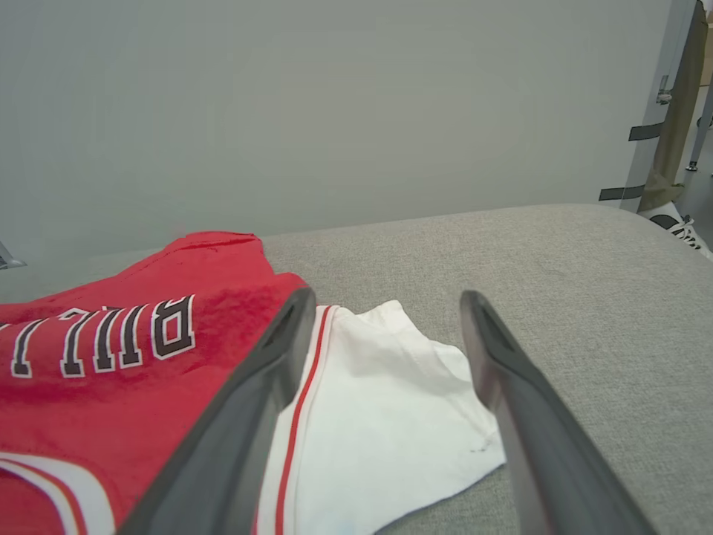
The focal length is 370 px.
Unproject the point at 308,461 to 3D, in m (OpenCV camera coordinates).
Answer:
(-0.024, 0.098, 0.184)

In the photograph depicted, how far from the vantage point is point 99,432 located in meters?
0.213

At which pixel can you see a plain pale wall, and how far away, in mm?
[272,111], 531 mm

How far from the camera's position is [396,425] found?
0.193 metres

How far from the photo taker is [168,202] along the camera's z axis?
64.3 cm

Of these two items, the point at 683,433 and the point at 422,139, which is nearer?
the point at 683,433

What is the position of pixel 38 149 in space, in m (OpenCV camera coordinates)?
(-0.532, -0.197, 0.611)

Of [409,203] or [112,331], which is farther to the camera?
[409,203]

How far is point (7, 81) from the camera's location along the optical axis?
0.545 meters

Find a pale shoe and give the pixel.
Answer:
(674,222)

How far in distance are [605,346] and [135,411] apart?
29.3 cm

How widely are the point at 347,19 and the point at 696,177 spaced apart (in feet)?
4.540

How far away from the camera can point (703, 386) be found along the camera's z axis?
191 millimetres

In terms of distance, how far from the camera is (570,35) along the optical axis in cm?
43.2

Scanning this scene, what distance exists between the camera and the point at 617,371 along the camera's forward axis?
206 millimetres

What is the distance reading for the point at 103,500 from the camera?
7.11 inches

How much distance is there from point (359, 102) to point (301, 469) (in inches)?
18.44

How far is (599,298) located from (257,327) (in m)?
0.248

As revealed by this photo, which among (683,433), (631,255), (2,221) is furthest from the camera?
(2,221)
